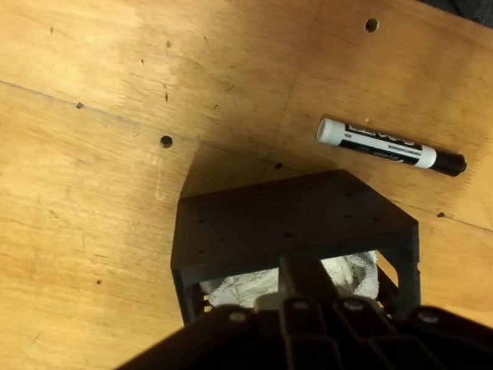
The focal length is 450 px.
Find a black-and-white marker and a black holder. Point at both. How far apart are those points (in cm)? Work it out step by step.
Black-and-white marker: at (390, 147), depth ≈ 34.1 cm
Black holder: at (287, 215), depth ≈ 28.4 cm
Offset in the image plane ≈ 10.1 cm
Depth offset = 34.1 - 28.4 = 5.7 cm
Distance = √(offset in the image plane² + depth offset²) = √(10.1² + 5.7²) = 11.6 cm
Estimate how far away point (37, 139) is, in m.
0.344
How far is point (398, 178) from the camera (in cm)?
36.8
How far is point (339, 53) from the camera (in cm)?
33.4
